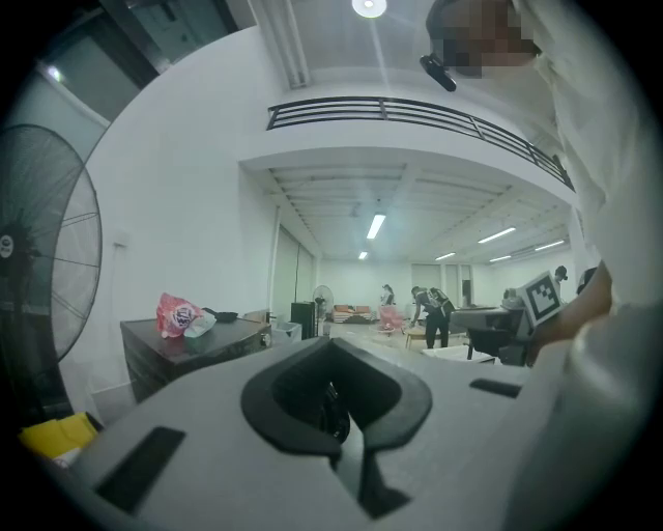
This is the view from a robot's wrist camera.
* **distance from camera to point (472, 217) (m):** 2.7
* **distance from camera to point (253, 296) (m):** 2.0
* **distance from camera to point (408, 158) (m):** 1.3
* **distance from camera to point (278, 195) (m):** 2.4
